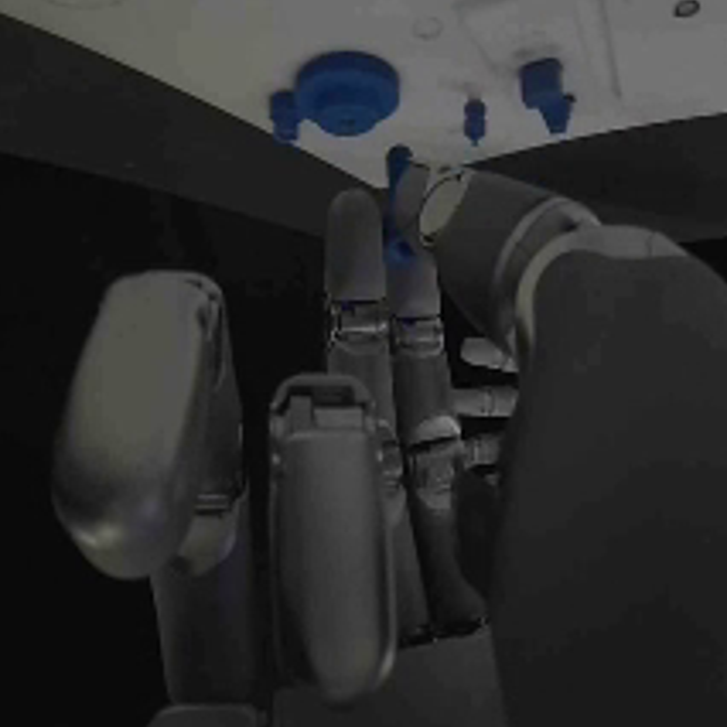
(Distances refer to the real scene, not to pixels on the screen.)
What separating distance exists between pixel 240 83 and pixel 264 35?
0.043 m

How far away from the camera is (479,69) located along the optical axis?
238mm

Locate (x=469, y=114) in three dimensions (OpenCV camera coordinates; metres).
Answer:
(0.057, -0.118, 0.251)

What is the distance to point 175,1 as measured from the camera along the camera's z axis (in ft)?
0.602

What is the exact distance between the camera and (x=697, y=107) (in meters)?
0.241

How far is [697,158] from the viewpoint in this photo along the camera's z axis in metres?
0.322

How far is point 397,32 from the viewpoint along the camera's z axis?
21.3 cm

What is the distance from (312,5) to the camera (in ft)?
0.636

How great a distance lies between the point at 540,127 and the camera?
29.6cm

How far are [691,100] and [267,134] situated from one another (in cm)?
29.2

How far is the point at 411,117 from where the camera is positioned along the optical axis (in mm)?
291

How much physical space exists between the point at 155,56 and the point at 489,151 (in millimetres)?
244

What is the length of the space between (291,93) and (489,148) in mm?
157

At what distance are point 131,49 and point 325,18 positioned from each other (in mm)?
102

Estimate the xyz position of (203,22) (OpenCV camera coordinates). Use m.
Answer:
(-0.085, -0.127, 0.199)

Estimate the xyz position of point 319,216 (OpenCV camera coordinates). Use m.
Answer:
(-0.049, -0.120, 0.478)

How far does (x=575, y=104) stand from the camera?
25.4cm
